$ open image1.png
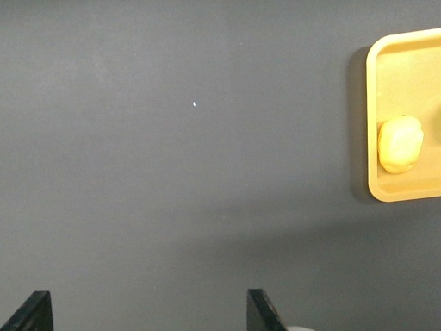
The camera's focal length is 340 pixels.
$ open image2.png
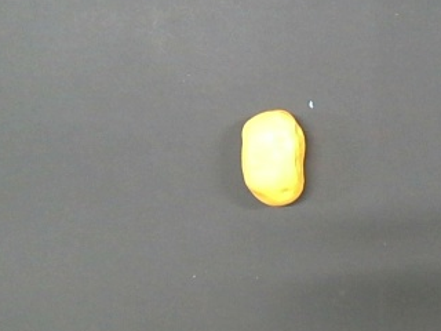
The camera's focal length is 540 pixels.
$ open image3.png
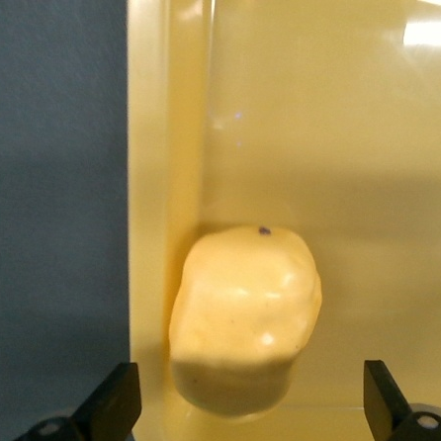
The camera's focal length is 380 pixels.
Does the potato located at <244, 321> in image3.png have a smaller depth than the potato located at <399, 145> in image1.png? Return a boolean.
True
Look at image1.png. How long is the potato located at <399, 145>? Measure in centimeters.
9.0 centimeters.
